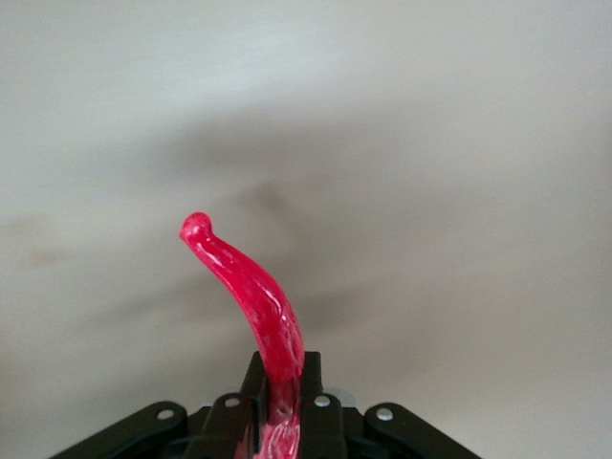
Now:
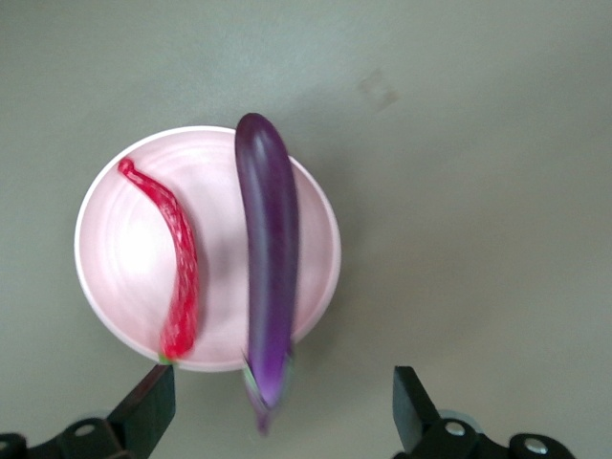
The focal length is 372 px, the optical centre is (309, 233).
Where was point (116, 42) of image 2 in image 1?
out of view
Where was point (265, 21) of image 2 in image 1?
out of view
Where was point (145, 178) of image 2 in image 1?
out of view
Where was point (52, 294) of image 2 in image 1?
out of view
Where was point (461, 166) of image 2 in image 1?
[175, 361]
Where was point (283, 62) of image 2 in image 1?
out of view
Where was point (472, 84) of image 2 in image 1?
[193, 261]
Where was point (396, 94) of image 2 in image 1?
[67, 258]
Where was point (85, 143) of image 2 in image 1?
out of view
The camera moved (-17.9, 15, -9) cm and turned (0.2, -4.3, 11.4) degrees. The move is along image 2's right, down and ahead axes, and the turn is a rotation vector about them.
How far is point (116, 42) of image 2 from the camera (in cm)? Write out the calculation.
Match in image 1: out of view, so can't triangulate
Depth ≈ 26.0 cm
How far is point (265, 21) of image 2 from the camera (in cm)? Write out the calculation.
Match in image 1: out of view, so can't triangulate
Depth ≈ 26.9 cm
